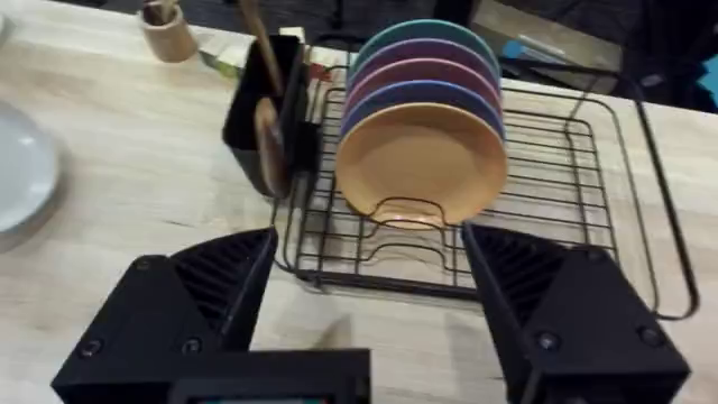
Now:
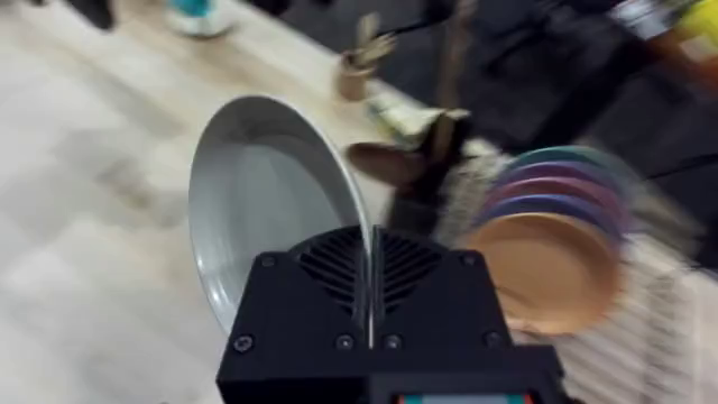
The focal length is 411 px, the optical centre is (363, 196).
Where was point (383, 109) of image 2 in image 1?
[218, 53]
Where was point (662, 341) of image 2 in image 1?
[580, 178]
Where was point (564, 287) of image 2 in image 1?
[455, 171]
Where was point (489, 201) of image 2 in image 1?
[346, 113]
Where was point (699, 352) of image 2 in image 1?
[618, 174]
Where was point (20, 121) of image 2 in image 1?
out of view
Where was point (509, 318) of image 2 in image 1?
[419, 222]
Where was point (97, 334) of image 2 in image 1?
out of view
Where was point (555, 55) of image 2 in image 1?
out of view
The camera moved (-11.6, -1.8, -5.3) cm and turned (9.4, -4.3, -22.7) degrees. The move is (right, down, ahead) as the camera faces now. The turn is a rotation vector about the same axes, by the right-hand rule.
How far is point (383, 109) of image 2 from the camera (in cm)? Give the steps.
Same point in image 1: (218, 53)
Lens distortion: small
With the camera's turn undone = (218, 53) rotated by (-9.4, 4.3, 22.7) degrees = (306, 90)
Shift in x = 306 - 383 = -77 px
Pixels from centre = 306 - 363 = -57 px
Depth = (focal length * move right - pixels from centre * move ahead) / shift = (411 * (-11.6) - (-57) * (-5.3)) / (-77) = (-4767.6 - 302.1) / (-77) = -5069.7 / (-77) = 65.8 cm
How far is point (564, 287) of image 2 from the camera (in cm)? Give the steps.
Same point in image 1: (455, 171)
Lens distortion: small
With the camera's turn undone = (455, 171) rotated by (-9.4, 4.3, 22.7) degrees = (478, 282)
Shift in x = 478 - 564 = -86 px
Pixels from centre = 478 - 363 = 115 px
Depth = (focal length * move right - pixels from centre * move ahead) / shift = (411 * (-11.6) - 115 * (-5.3)) / (-86) = (-4767.6 - (-609.5)) / (-86) = -4158.1 / (-86) = 48.4 cm
